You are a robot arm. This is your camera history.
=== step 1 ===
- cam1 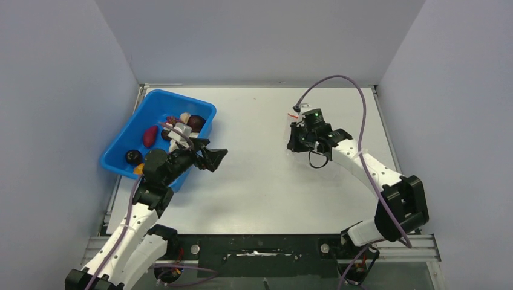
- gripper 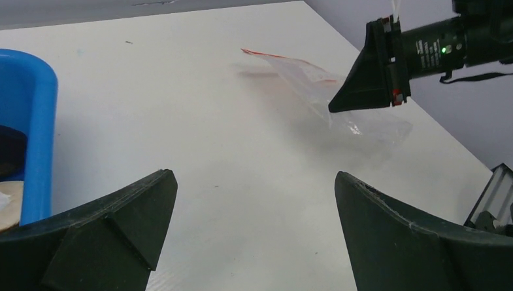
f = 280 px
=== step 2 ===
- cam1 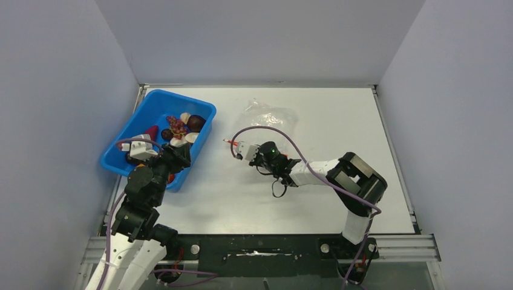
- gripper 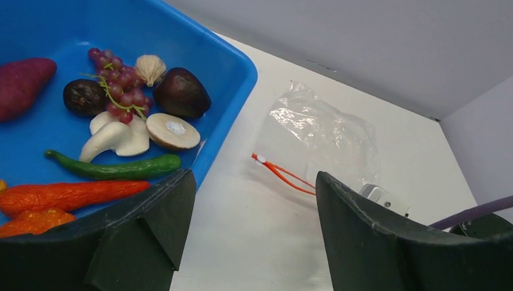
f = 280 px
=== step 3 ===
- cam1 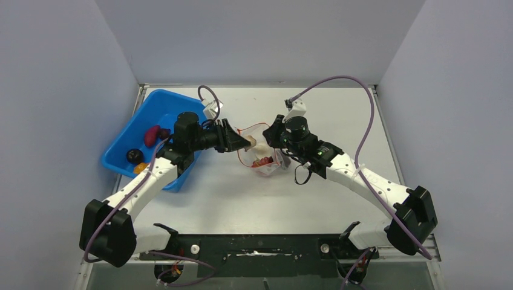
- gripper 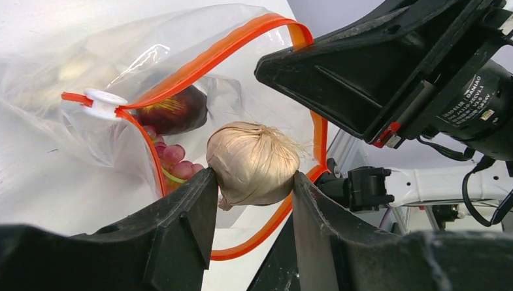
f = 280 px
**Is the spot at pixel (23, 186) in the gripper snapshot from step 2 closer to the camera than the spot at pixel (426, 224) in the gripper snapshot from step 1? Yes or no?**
No.

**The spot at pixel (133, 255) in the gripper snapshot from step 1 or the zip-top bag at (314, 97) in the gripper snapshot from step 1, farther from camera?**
The zip-top bag at (314, 97) in the gripper snapshot from step 1.

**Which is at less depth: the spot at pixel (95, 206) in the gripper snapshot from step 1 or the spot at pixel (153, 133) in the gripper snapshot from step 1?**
The spot at pixel (95, 206) in the gripper snapshot from step 1.

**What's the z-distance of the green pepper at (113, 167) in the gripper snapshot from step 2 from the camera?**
352 mm.

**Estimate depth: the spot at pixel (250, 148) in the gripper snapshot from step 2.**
502 mm.

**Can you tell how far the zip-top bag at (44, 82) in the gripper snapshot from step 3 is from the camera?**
286 mm.

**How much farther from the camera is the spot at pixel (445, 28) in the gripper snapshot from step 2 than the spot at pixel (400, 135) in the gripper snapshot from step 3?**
496 mm.

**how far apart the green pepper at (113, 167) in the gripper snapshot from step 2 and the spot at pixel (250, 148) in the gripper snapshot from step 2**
225 mm.

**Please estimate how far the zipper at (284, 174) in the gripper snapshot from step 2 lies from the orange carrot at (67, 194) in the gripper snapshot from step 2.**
320 mm.

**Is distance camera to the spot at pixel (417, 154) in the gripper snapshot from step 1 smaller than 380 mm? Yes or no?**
No.

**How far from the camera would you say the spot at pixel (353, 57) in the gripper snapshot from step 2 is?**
749 mm.

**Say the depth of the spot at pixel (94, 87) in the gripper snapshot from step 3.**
314 mm.

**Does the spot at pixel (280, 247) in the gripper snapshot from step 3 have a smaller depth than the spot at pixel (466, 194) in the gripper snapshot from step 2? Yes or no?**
Yes.

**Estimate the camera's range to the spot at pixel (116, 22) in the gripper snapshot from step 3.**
354 mm.

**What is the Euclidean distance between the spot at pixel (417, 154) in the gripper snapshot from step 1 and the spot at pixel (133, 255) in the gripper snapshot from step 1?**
633 mm.

